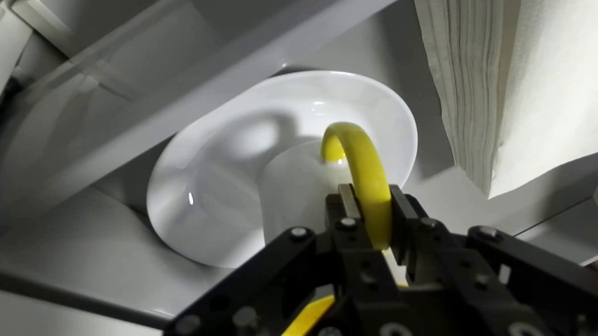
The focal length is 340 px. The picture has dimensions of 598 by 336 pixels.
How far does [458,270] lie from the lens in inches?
3.67

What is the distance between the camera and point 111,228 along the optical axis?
0.200m

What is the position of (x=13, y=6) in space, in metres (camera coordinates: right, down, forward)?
(-0.144, -0.082, 0.173)

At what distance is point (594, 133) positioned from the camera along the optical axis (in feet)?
0.823

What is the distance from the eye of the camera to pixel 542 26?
0.472 ft

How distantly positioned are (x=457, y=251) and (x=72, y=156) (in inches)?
5.01

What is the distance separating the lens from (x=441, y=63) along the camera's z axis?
0.705 feet

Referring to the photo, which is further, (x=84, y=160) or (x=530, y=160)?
(x=530, y=160)

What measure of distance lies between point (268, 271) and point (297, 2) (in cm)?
8.4

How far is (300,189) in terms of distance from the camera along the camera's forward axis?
0.622ft

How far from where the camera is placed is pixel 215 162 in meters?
0.215

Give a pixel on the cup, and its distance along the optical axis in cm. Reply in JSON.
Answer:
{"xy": [291, 195], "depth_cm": 19.1}

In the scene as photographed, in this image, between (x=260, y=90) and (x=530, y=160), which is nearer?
(x=260, y=90)

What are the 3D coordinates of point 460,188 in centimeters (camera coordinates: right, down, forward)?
(16.8, 2.1, 35.2)

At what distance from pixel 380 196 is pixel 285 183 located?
6.6cm

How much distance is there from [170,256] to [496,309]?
213mm

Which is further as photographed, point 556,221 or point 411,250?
point 556,221

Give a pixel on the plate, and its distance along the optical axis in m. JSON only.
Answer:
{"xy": [211, 210], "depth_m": 0.242}

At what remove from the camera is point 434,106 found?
0.248 meters
